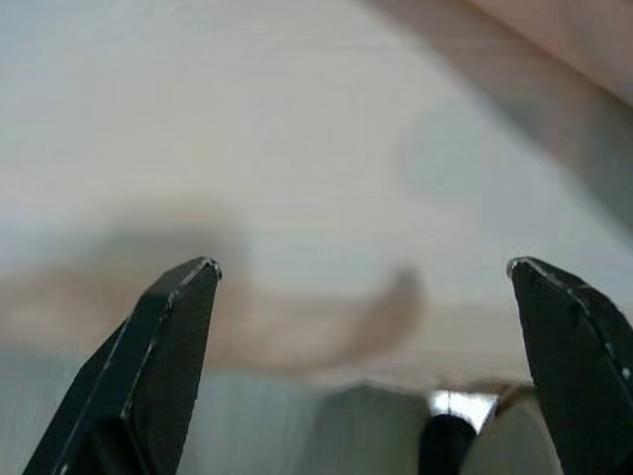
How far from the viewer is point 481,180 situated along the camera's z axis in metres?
0.19

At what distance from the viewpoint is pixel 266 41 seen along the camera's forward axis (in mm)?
235

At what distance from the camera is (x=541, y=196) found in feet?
0.60

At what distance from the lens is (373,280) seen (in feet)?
0.65

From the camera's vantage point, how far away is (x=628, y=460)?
0.223 ft

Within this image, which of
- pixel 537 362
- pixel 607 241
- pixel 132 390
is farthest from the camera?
pixel 607 241

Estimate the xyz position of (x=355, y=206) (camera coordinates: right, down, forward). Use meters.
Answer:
(0.016, -0.012, 0.198)

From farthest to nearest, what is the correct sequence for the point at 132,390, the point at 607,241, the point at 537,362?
the point at 607,241, the point at 537,362, the point at 132,390

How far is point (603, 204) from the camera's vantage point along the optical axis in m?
0.18

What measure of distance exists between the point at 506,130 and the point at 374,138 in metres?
0.05

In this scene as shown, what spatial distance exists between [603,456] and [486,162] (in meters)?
0.14

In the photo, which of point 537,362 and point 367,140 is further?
point 367,140

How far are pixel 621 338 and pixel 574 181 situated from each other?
4.89 inches

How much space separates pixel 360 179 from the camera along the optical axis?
200 mm

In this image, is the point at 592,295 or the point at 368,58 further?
the point at 368,58

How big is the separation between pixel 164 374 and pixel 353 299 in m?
0.13

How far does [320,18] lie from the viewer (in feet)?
0.77

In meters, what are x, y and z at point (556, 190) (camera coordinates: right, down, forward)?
(0.091, -0.018, 0.183)

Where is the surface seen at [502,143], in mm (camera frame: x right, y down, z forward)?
(74, -38, 193)

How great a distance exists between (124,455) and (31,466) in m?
0.01

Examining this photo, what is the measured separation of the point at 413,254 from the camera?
0.19 meters

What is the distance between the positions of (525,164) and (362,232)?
69mm

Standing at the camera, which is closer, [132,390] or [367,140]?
[132,390]
